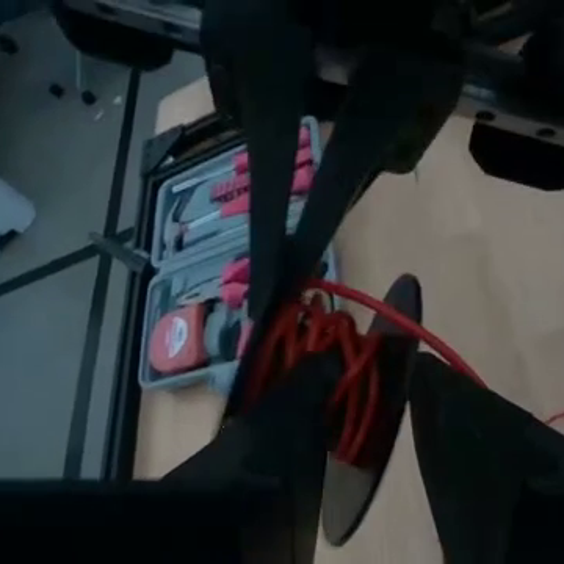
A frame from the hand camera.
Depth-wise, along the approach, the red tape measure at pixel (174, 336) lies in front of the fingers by 322 mm.
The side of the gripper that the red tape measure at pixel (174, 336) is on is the left.
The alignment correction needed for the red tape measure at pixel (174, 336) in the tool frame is 149 mm left and 145 mm down.
